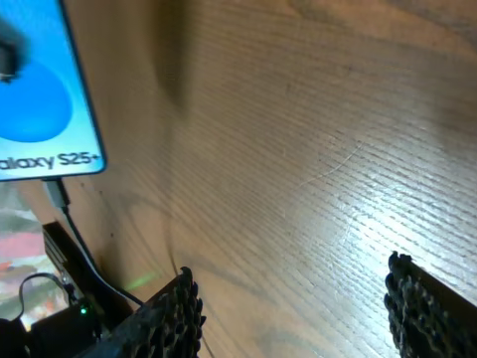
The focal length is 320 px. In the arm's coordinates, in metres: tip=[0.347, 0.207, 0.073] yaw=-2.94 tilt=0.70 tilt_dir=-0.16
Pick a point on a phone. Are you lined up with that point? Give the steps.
Phone: at (34, 140)
Where the gripper would land if it went straight down: (389, 222)
Error right in the image ≈ -0.182 m
Error up in the image ≈ 0.036 m
Image right, in the arm's axes = (cos(yaw), sin(yaw)) = (cos(-2.94), sin(-2.94)) = (-0.980, -0.200)
Image up, in the arm's axes = (-sin(yaw), cos(yaw)) = (0.200, -0.980)
Move = error right × image right + error up × image up = -0.182 × (-0.980, -0.200) + 0.036 × (0.200, -0.980) = (0.186, 0.001) m
New position = tip + move = (0.347, 0.207) + (0.186, 0.001) = (0.533, 0.208) m
Distance to move = √(0.186² + 0.001²) = 0.186 m
Lined up (within 0.02 m)? 0.186 ≥ 0.02, so no
